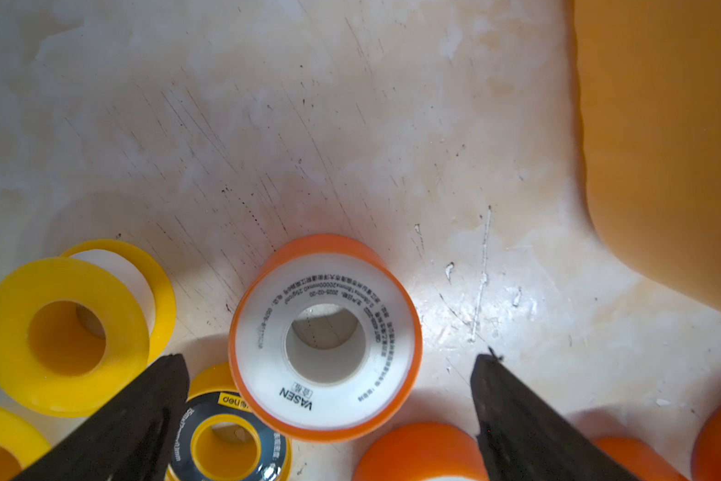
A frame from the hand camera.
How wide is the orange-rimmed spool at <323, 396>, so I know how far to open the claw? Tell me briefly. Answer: 7.0 centimetres or so.
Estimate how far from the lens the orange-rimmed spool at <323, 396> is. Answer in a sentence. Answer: It's about 11.6 centimetres away.
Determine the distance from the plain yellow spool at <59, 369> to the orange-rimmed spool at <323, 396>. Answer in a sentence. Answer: My estimate is 9.6 centimetres.
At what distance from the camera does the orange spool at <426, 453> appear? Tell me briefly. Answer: Around 12.8 centimetres.
